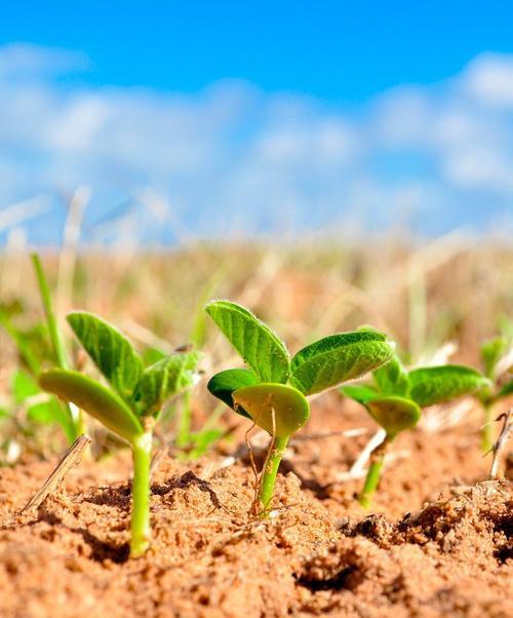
Could you tell me the width of the tiny sprout located at <123, 400>?
[A] 1.7 centimeters
[B] 1.0 centimeters
[C] 3.0 centimeters
C

open gripper how much for the seedling stem located at <141, 495> in cm?
0.3 centimeters

Which object, the green leaf located at <93, 400> or the green stem located at <56, 338>, has more distance to the camera?
[A] the green stem
[B] the green leaf
A

Checking: how far is the seedling stem located at <141, 495> from my camera right now?
[A] 13.2 centimeters
[B] 22.4 centimeters
[C] 7.8 centimeters
B

how wide would u say the green stem located at <56, 338> is
(Unit: cm)
0.3 centimeters

